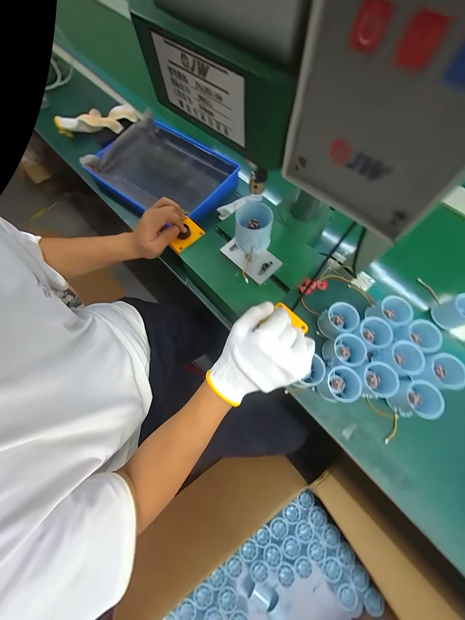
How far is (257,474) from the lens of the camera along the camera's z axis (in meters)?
0.650

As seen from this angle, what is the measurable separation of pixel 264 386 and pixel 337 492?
51.6cm

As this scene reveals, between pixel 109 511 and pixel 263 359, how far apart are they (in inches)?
9.62

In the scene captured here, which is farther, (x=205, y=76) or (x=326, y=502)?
(x=326, y=502)

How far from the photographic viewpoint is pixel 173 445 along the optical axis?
32.0 cm

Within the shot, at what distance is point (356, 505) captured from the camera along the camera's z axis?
1.875 feet

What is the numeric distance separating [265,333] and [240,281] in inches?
4.96

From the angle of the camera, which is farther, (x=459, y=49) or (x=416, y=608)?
(x=416, y=608)

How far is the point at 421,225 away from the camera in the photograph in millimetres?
602

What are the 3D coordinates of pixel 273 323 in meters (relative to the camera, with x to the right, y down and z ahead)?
(0.059, 0.019, 0.311)

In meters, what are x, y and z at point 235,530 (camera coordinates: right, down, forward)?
(0.009, 0.578, 0.576)

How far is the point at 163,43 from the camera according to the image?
0.431ft

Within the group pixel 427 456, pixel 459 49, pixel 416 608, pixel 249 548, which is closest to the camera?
pixel 459 49

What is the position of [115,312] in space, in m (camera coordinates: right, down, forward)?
(-0.286, 0.006, 0.538)

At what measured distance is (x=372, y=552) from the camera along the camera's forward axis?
537 mm

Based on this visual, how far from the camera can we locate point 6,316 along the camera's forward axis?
227mm

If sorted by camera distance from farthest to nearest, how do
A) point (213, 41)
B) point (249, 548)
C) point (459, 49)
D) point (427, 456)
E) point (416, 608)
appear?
point (249, 548), point (416, 608), point (427, 456), point (213, 41), point (459, 49)

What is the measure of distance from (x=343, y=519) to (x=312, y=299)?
578mm

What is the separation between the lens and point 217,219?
1.703 ft

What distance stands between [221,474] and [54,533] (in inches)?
23.73

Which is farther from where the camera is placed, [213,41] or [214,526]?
[214,526]

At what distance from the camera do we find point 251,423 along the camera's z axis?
0.495 m

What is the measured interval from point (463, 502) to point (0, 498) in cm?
56.0
